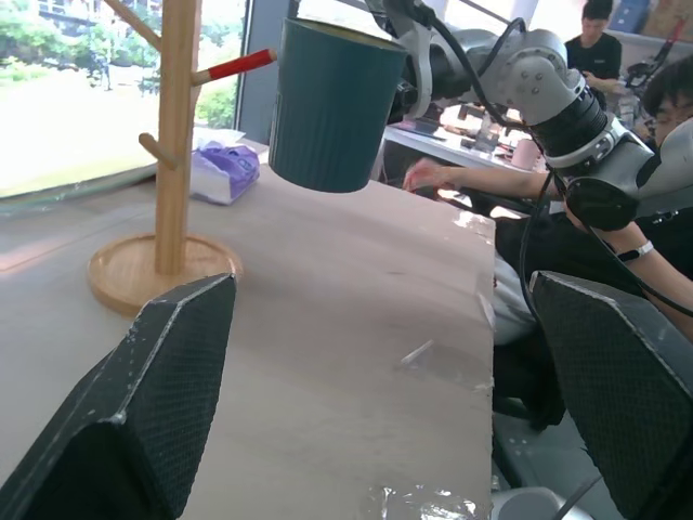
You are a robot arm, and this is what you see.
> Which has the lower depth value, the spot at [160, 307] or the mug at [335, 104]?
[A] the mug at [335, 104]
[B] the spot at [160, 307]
B
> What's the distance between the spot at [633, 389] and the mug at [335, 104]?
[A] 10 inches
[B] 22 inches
A
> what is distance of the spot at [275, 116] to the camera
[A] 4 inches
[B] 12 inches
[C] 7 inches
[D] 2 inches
B
